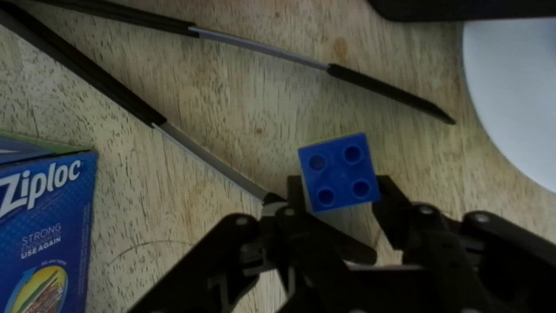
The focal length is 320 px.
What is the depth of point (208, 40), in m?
0.19
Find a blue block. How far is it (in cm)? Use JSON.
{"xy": [341, 172], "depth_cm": 14.7}
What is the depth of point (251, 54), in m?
0.18
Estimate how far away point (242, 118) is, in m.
0.19
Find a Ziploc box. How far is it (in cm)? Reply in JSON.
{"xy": [48, 235], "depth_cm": 17.3}
